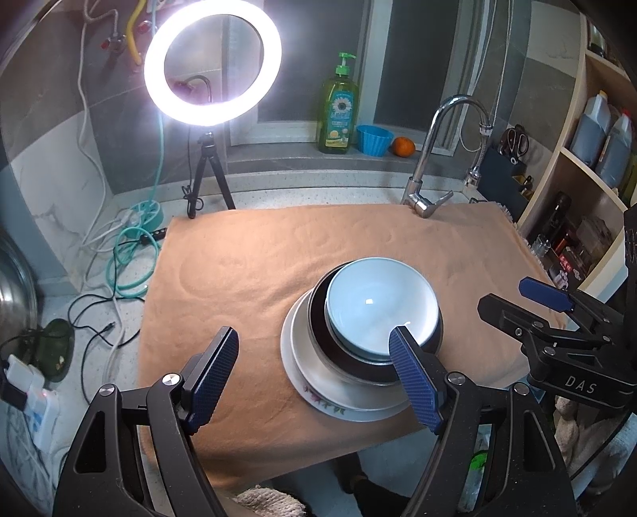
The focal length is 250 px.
**Depth of the spot at pixel (357, 258) from the viewer? A rough figure will do. Reply in plain English.**
The spot at pixel (357, 258) lies at roughly 16 in from the camera.

**Depth of the spot at pixel (130, 307) from the viewer? A rough figure will do. Reply in plain English.**
The spot at pixel (130, 307) lies at roughly 13 in from the camera.

**Depth of the spot at pixel (297, 53) from the viewer? A rough figure will do. Reply in plain English.**
The spot at pixel (297, 53) lies at roughly 19 in from the camera.

